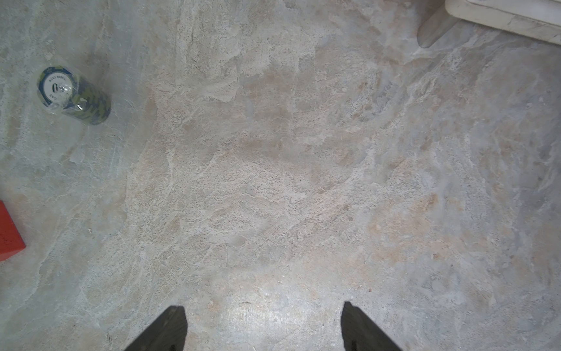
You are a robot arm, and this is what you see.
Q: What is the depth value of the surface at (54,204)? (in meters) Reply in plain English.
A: The camera is separated from the surface at (54,204) by 0.223 m.
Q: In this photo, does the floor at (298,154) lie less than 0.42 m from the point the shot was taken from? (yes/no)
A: yes
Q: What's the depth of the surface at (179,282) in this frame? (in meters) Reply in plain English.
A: From the look of it, the surface at (179,282) is 0.231 m from the camera.
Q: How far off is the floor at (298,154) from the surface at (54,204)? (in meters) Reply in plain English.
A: The surface at (54,204) and the floor at (298,154) are 0.278 m apart.
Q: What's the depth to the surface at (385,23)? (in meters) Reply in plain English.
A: The image puts the surface at (385,23) at a depth of 0.271 m.
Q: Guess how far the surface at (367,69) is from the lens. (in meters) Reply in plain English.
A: From the look of it, the surface at (367,69) is 0.266 m from the camera.
